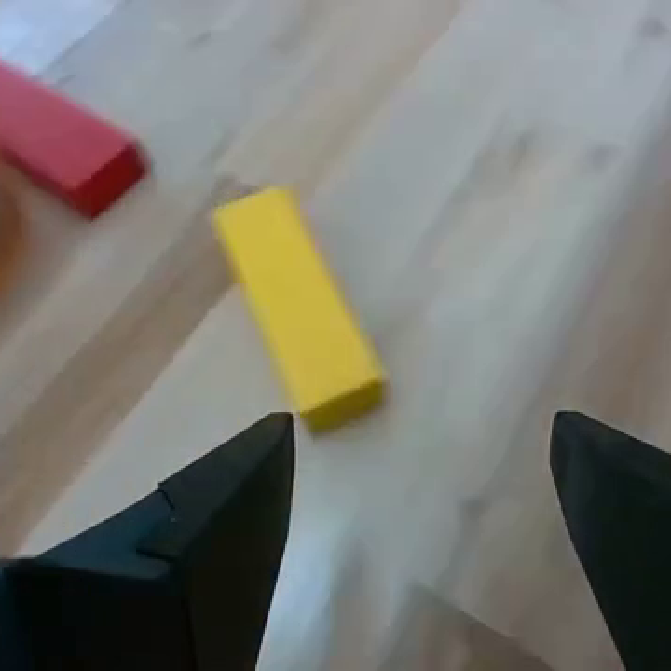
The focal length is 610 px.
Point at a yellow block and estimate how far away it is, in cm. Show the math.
Location: (319, 347)
Edge pixels: (259, 326), (335, 288)
Size in the image = √((335 - 259)² + (326 - 288)²) = 85 px
Physical size ≈ 2.4 cm
Depth = focal length × physical size / size in the image = 610 × 2.4 / 85 = 17.2 cm
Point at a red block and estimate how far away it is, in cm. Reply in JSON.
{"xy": [75, 155], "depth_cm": 20.3}
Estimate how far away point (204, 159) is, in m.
0.217
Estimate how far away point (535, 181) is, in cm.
20.7
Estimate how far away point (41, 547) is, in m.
0.155
